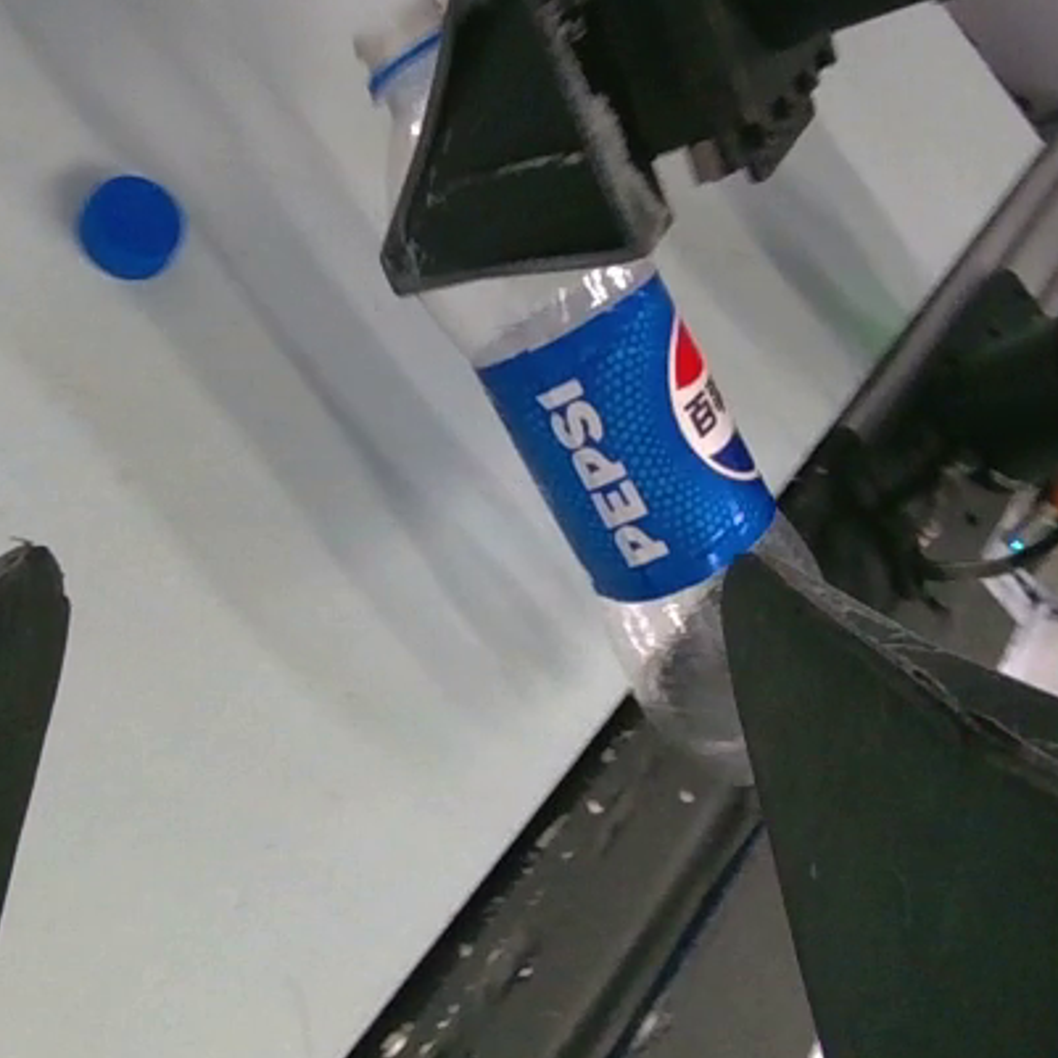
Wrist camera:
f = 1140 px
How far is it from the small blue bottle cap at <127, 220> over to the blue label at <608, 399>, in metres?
~0.155 m
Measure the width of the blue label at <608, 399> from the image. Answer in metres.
Somewhere near 0.051 m.
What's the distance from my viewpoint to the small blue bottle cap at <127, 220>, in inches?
Roughly 13.4 in.
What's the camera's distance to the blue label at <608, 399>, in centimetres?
About 28.4 cm from the camera.
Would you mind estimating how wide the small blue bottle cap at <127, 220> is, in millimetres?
About 30 mm across.
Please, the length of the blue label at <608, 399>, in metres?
It's 0.074 m long.
